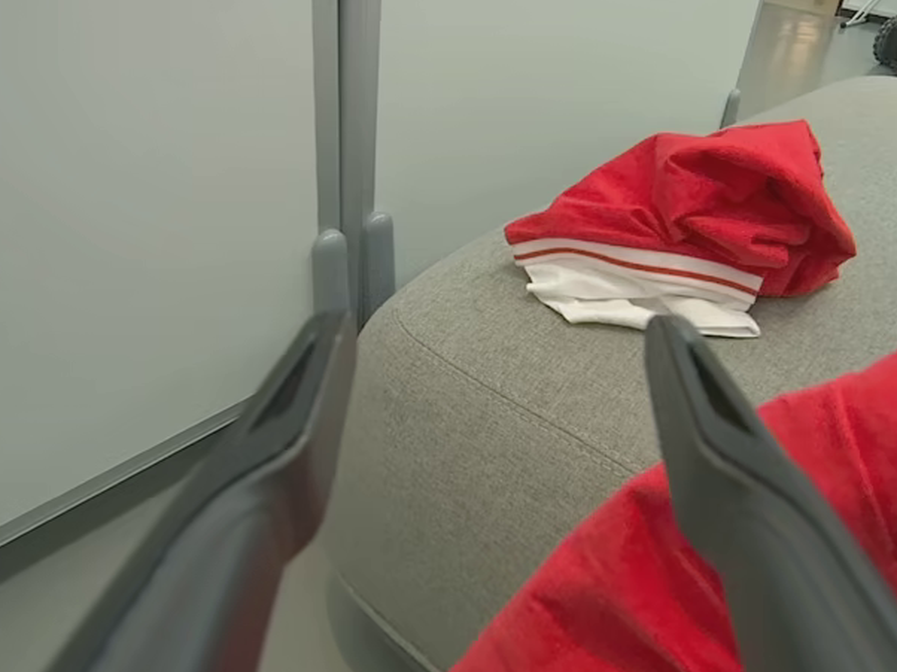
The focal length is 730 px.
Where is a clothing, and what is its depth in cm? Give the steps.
Position in the image: (693, 227)
Opposite edges: (539, 296), (824, 192)
Span in the image = sqrt((824 - 539)**2 + (296 - 192)**2) = 303 px
Actual span ~ 16.6 cm
Distance from the camera = focal length * actual span / span in the image = 730 * 16.6 / 303 = 40.0 cm
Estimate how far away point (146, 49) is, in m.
0.526
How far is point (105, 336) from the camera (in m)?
0.592
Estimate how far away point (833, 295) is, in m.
0.454
